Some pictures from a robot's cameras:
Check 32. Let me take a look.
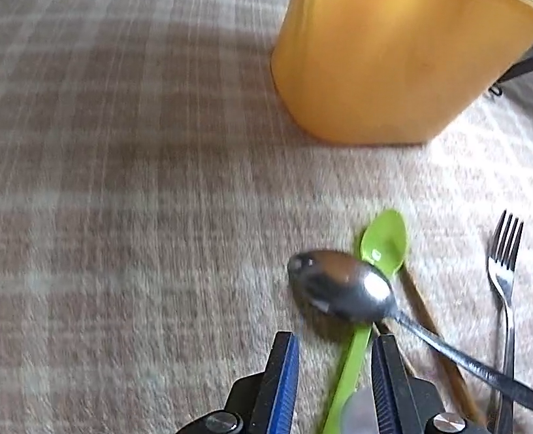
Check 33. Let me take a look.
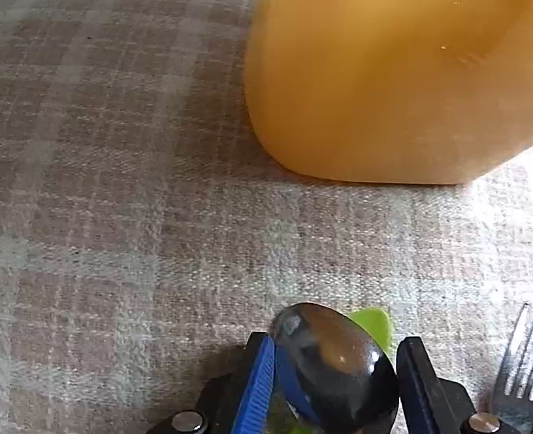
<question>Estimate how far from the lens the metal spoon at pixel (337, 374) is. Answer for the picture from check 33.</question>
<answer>102 mm</answer>
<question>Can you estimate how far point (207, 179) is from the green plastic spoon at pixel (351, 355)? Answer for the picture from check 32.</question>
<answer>108 mm</answer>
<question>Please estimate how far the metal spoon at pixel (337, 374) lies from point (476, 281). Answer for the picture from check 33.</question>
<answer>92 mm</answer>
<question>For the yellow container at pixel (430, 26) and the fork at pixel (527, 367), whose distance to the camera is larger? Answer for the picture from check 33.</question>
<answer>The fork</answer>
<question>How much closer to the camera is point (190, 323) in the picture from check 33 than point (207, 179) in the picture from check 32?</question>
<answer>74 mm</answer>
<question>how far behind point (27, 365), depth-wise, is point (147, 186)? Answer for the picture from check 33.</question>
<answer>33 mm</answer>
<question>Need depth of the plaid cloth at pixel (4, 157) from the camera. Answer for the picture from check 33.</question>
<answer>132 mm</answer>
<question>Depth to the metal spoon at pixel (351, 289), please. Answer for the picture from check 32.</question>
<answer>171 mm</answer>
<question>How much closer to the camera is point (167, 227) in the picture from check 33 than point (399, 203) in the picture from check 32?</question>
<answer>92 mm</answer>
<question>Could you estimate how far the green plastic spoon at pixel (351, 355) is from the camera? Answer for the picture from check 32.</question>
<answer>165 mm</answer>
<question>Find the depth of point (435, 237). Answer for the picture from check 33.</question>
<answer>160 mm</answer>
